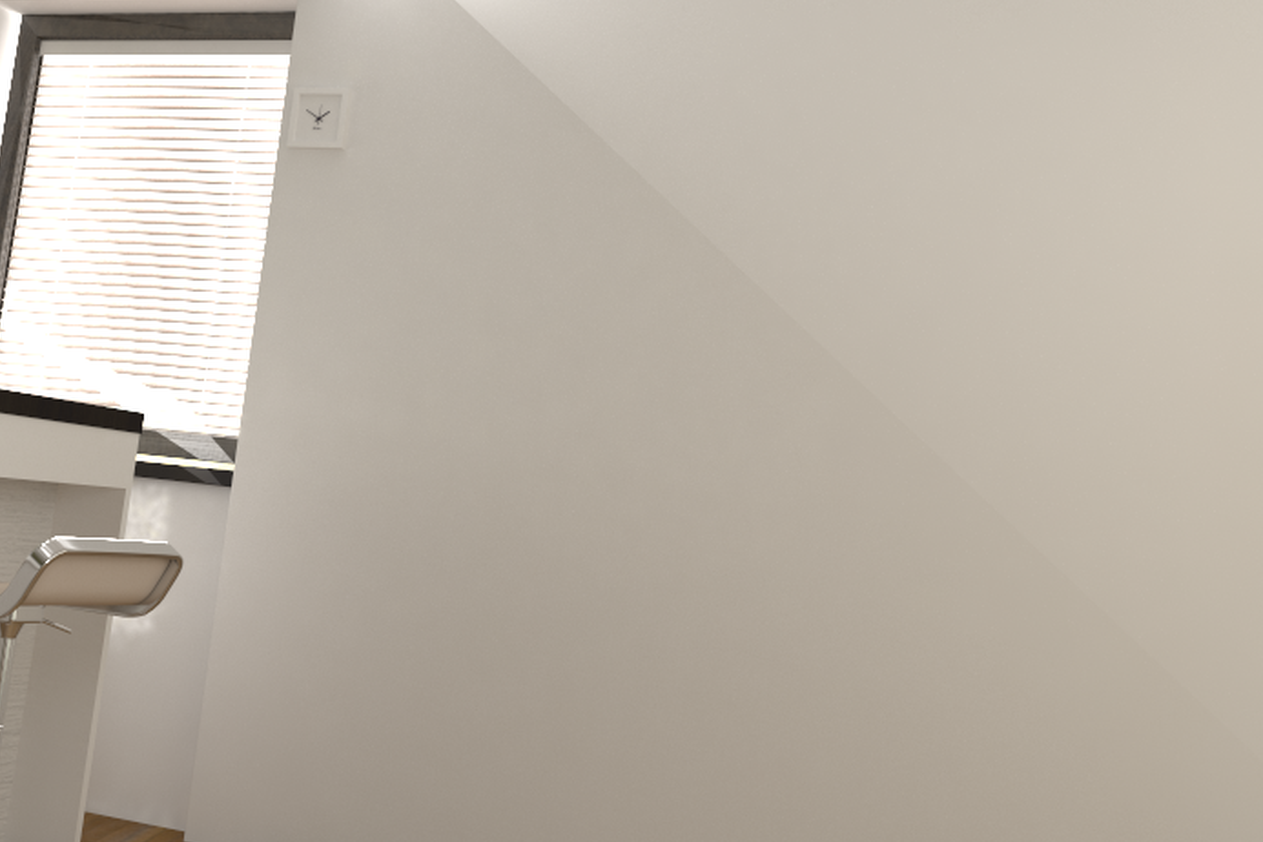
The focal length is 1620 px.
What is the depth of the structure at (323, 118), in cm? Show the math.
Edges: (290, 119), (348, 119)
Physical size ≈ 17.0 cm
Apparent size = 348 - 290 = 58 px
Distance = focal length × physical size / apparent size = 1620 × 17.0 / 58 = 474.8 cm
